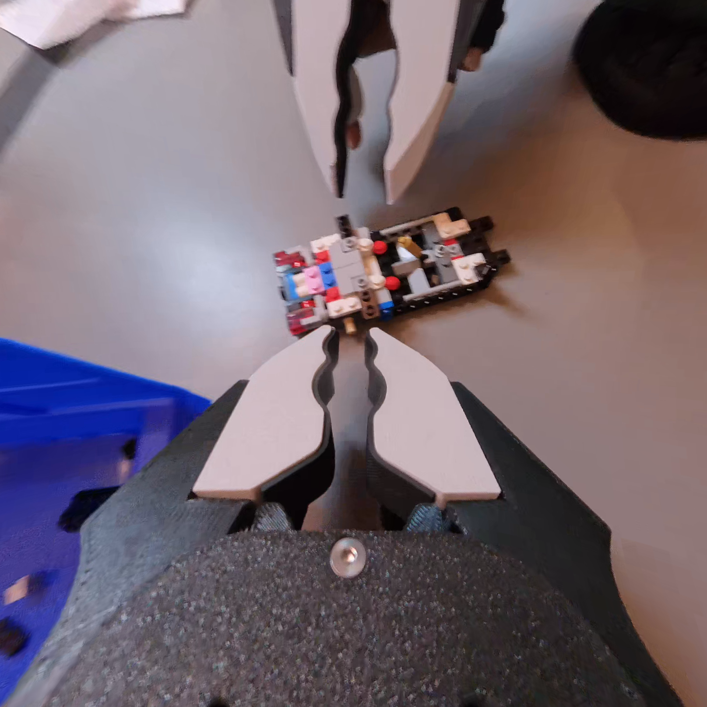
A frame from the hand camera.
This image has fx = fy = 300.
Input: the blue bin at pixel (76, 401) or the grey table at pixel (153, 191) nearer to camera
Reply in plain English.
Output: The blue bin is closest.
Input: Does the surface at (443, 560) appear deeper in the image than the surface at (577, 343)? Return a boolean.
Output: False
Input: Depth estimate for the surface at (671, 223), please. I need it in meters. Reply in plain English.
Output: Looks like 0.172 m.
